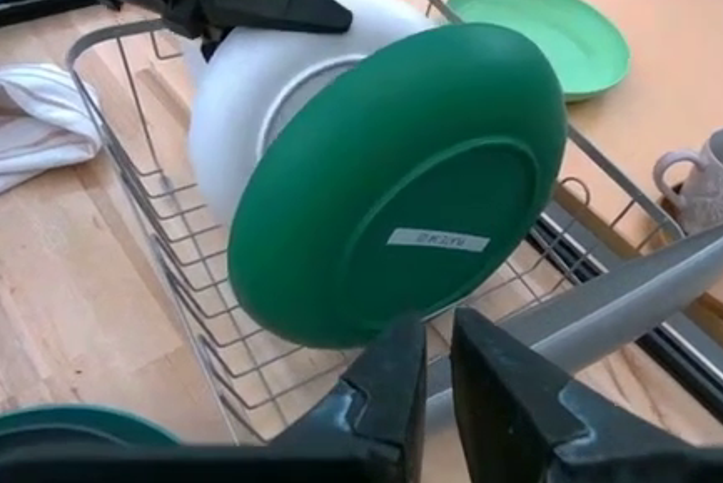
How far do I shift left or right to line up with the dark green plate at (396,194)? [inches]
left 0.2 in
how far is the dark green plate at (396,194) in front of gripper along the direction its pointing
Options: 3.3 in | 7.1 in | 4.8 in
7.1 in
